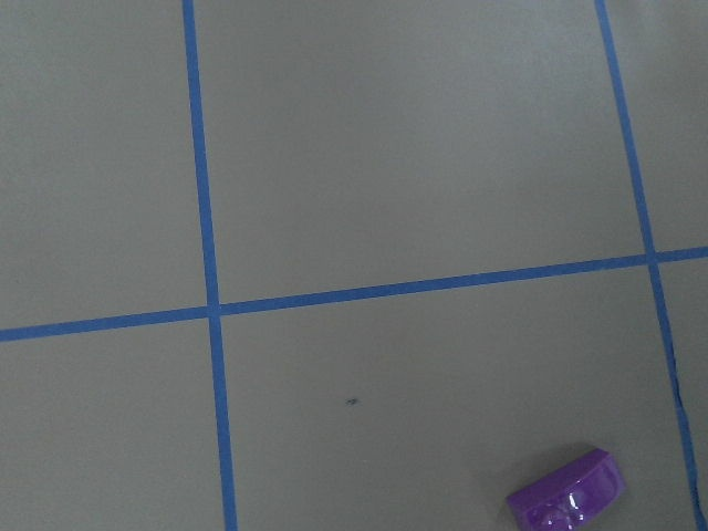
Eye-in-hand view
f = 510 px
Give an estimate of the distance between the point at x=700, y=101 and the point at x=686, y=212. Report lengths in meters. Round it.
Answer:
Around 0.12 m
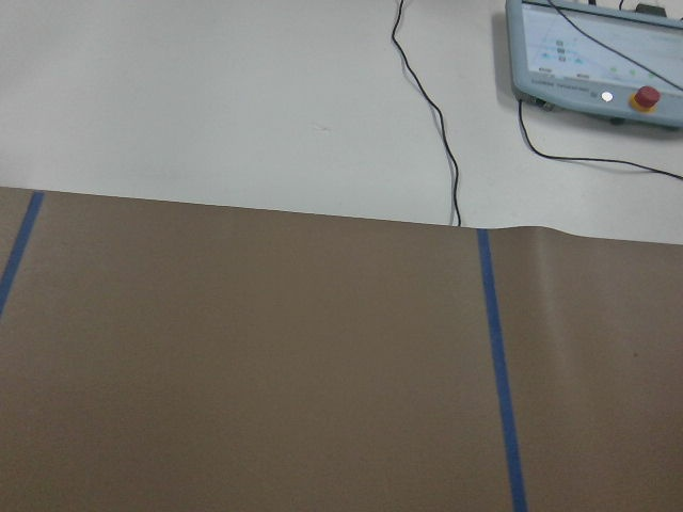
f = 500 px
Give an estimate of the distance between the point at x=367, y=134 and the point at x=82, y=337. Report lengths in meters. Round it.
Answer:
Around 0.42 m
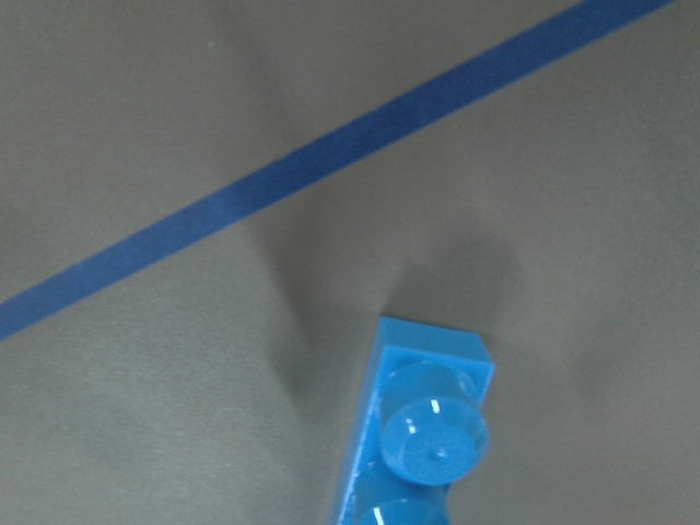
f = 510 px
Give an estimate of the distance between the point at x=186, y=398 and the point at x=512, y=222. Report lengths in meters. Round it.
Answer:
Around 0.12 m
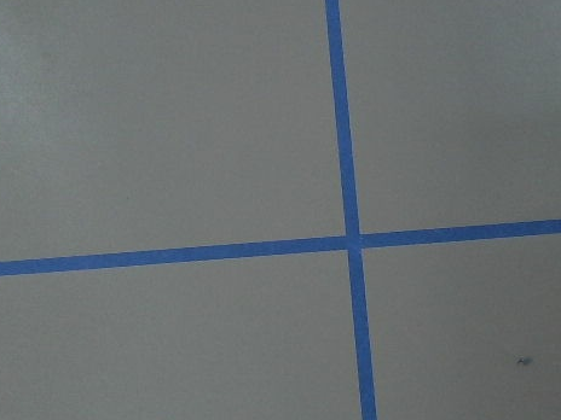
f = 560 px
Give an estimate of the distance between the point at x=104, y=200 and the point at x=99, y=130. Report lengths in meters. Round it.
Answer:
Around 0.05 m
